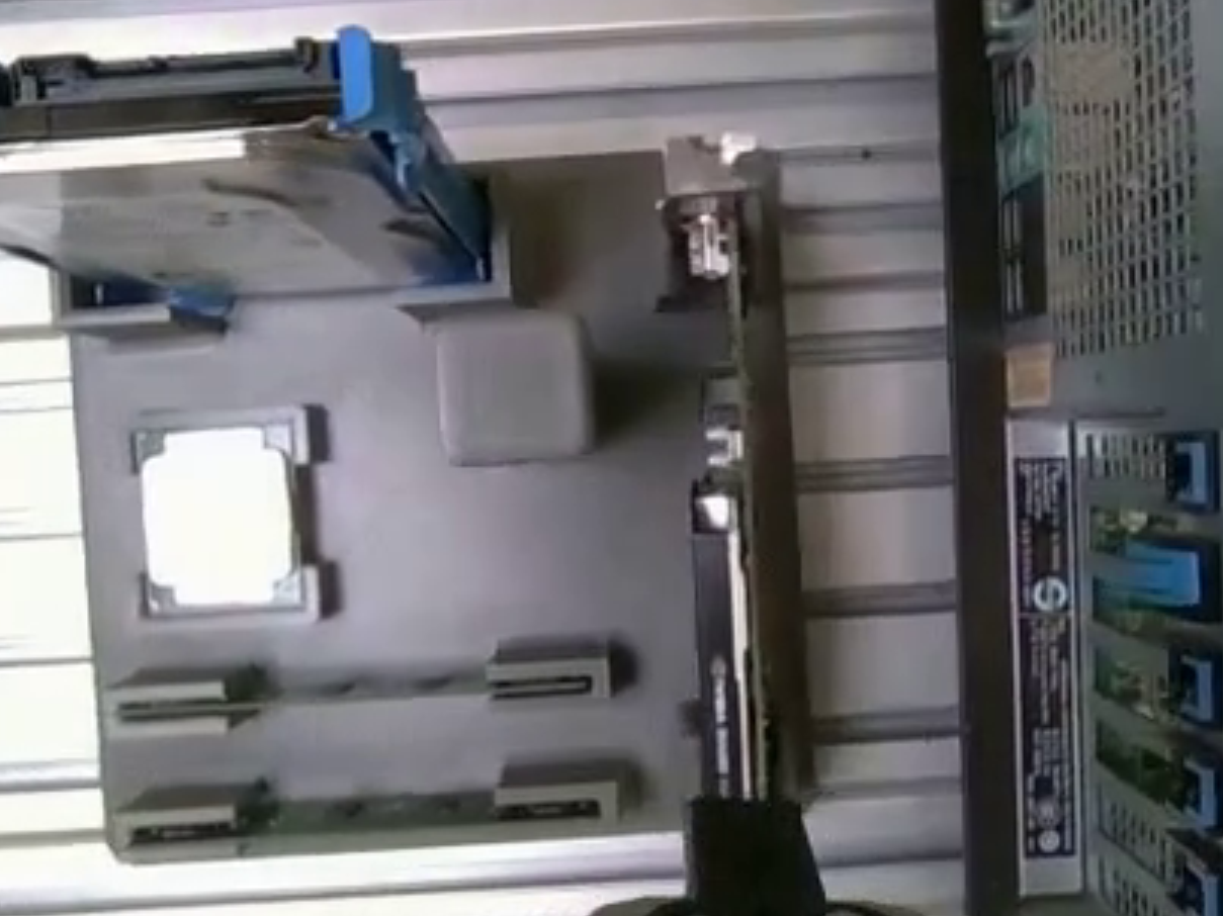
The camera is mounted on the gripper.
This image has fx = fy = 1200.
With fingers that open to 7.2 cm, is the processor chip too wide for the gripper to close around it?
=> nope
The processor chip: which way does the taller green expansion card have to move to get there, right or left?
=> left
